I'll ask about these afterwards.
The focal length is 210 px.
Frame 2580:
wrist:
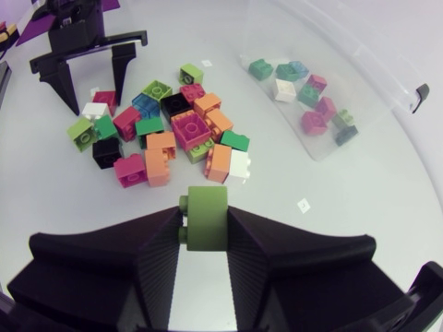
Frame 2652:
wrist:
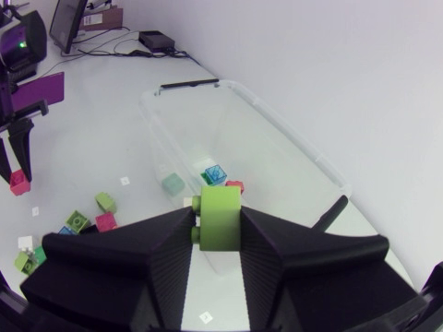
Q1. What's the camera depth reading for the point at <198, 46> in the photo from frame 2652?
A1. About 817 millimeters.

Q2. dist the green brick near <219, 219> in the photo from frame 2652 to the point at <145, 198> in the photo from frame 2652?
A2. Straight line: 302 millimeters.

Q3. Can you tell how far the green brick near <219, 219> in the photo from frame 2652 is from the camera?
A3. It's roughly 95 millimeters from the lens.

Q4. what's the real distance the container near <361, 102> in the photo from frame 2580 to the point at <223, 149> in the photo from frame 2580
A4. Looks like 160 millimeters.

